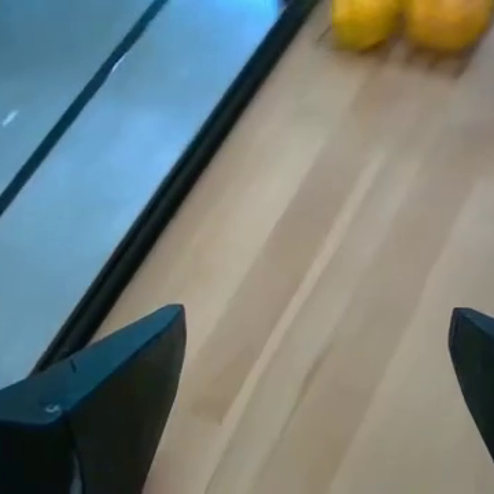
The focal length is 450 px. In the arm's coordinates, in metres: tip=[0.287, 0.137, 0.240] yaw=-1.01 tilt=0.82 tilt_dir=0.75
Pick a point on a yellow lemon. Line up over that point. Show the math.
Yellow lemon: pixel (448, 22)
Going straight down, the gripper lands at: (351, 421)
Gap right in the image ≈ 0.119 m
Gap up in the image ≈ 0.344 m
Image right, in the arm's axes = (cos(yaw), sin(yaw)) = (cos(-1.01), sin(-1.01)) = (0.532, -0.847)
Image up, in the arm's axes = (-sin(yaw), cos(yaw)) = (0.847, 0.532)
Move = gap right · image right + gap up · image up = 0.119 · (0.532, -0.847) + 0.344 · (0.847, 0.532) = (0.355, 0.082) m
Target = tip + move = (0.287, 0.137) + (0.355, 0.082) = (0.642, 0.219) m
Length of the move = √(0.355² + 0.082²) = 0.364 m
Lined up to begin with (within 0.02 m)? 0.364 ≥ 0.02, so no
